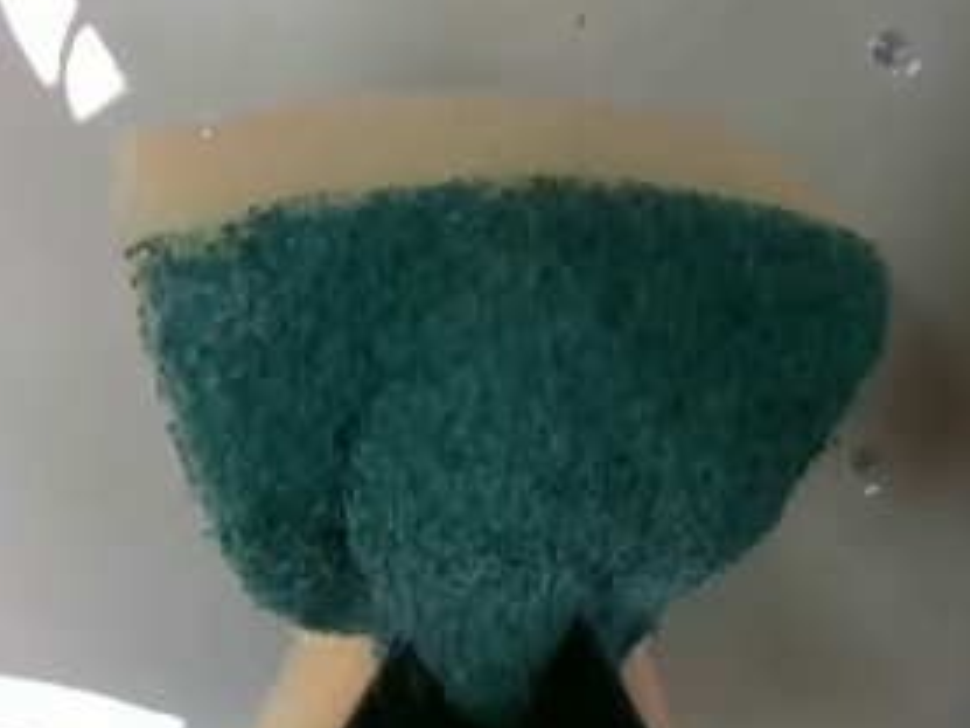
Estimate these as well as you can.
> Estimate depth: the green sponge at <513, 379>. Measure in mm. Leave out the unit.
88
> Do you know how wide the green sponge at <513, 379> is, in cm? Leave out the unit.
3.6
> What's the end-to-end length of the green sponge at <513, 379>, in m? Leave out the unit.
0.053
